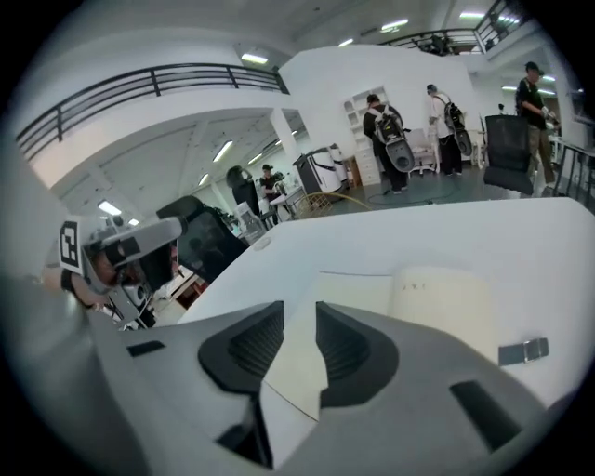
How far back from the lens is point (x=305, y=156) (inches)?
Close to 95.4 in.
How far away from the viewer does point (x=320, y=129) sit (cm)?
Its depth is about 299.1 cm.
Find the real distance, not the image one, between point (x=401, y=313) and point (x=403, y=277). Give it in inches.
About 2.3 in.
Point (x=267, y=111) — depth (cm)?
Point (x=267, y=111) sits about 247.7 cm away.
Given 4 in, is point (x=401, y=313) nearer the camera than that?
no
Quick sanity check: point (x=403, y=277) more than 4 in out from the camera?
yes
